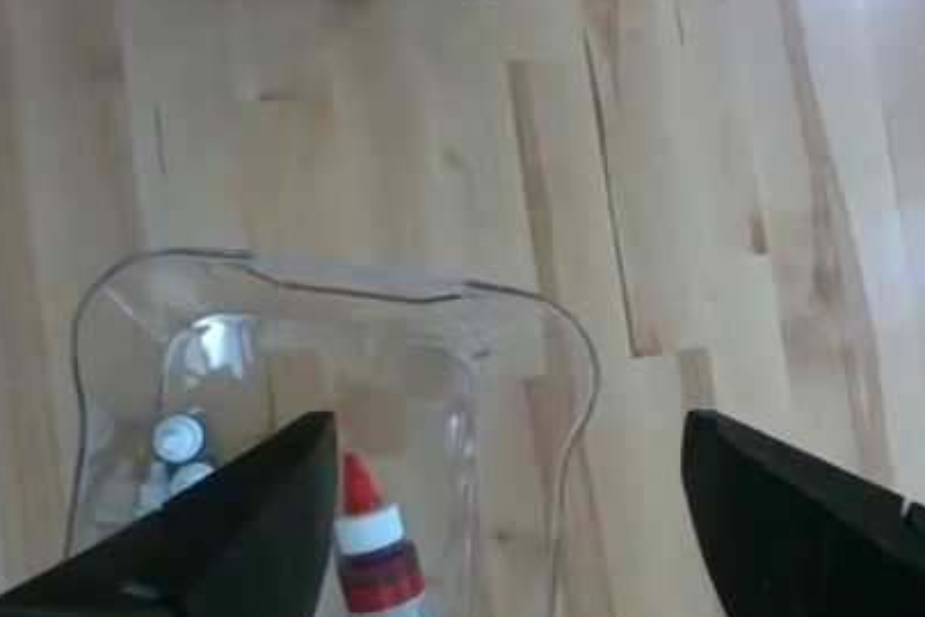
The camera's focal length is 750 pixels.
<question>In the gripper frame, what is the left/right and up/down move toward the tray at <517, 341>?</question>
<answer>right by 1.8 centimetres, down by 7.8 centimetres</answer>
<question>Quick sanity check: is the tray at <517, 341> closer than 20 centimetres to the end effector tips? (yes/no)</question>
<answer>no</answer>
